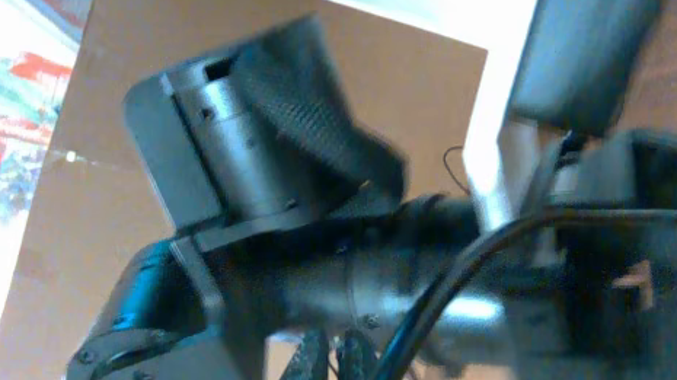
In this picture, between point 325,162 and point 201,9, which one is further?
point 201,9

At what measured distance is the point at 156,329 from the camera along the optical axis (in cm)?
16.5

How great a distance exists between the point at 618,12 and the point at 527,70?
0.020 metres

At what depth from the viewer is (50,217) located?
791 mm

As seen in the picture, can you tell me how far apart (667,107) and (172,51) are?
748mm

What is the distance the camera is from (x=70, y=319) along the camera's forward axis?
0.798 metres

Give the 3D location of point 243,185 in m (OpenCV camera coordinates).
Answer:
(-0.029, -0.001, 0.148)

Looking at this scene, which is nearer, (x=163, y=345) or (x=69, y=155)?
(x=163, y=345)

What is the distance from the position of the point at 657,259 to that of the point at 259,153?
0.344ft

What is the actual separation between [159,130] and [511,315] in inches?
4.48

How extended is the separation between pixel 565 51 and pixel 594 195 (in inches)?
1.89

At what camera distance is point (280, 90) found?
14.2cm

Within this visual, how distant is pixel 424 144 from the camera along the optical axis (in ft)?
3.045

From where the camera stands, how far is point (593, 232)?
0.367 feet

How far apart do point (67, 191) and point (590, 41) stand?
2.842 feet

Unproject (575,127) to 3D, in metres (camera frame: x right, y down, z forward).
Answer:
(0.054, -0.014, 0.106)

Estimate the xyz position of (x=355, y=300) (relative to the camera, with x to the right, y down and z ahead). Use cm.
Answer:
(0.6, 3.7, 16.0)

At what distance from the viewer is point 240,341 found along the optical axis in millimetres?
168

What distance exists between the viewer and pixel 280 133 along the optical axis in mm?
144

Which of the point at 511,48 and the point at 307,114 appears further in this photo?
the point at 307,114

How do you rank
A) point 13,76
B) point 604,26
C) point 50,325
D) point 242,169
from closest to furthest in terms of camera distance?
point 604,26
point 242,169
point 50,325
point 13,76

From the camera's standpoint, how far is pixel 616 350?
0.325 ft

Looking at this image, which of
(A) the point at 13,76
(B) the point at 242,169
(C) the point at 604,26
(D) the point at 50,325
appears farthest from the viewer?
(A) the point at 13,76
